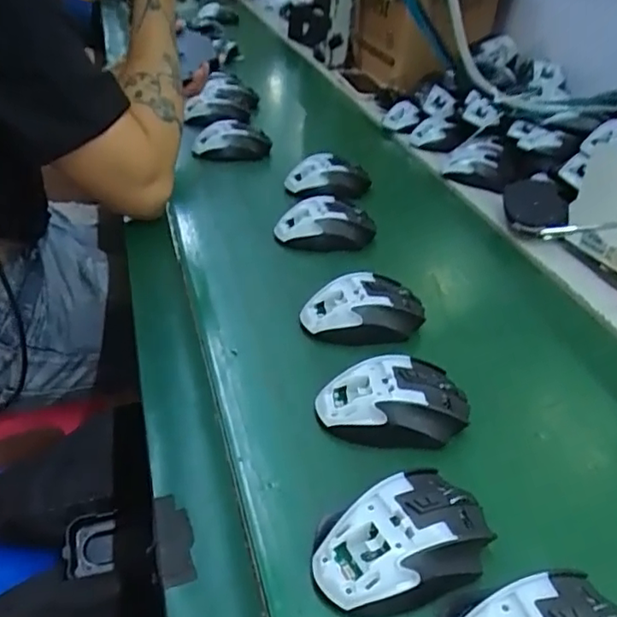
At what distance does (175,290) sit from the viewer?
60.6 centimetres

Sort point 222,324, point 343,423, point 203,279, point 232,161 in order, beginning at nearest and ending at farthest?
point 343,423 < point 222,324 < point 203,279 < point 232,161

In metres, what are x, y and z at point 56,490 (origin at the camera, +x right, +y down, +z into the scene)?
(-0.238, 0.172, 0.571)

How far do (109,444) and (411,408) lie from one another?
30.6cm

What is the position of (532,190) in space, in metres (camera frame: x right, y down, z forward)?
(0.282, -0.149, 0.758)

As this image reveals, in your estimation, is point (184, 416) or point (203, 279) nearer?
point (184, 416)

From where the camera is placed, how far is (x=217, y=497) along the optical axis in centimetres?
39.4

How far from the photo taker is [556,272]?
68.1 centimetres

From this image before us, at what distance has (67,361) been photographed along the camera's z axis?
2.586ft

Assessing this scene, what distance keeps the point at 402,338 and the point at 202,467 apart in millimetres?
236

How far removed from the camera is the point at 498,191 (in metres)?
0.85

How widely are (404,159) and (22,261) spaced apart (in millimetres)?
627

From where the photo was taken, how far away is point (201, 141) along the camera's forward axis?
91.9 centimetres

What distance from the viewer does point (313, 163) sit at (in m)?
0.81

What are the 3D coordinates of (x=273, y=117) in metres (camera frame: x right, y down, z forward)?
(-0.065, -0.356, 1.125)

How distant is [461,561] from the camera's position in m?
0.35

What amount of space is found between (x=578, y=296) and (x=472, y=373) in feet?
0.93

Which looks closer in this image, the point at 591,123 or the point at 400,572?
the point at 400,572

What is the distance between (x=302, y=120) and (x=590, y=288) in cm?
70.7

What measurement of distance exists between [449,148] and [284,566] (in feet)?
2.57

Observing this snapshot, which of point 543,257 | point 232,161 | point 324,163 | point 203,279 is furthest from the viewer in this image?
point 232,161

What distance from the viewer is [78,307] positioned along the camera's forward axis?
2.615ft

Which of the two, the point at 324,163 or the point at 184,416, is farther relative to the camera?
the point at 324,163
